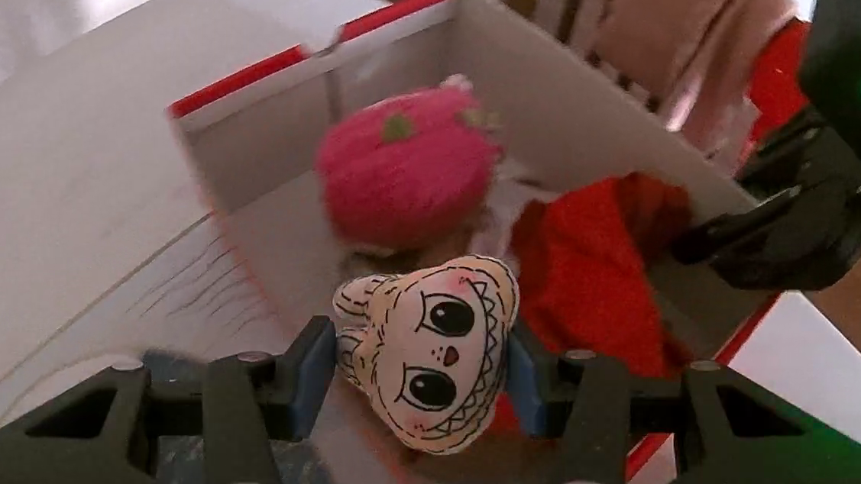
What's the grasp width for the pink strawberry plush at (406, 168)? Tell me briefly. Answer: roughly 9.1 centimeters
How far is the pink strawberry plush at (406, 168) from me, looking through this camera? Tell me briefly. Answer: Its depth is about 25.9 centimeters.
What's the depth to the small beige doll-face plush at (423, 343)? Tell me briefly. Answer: The small beige doll-face plush at (423, 343) sits about 12.7 centimeters away.
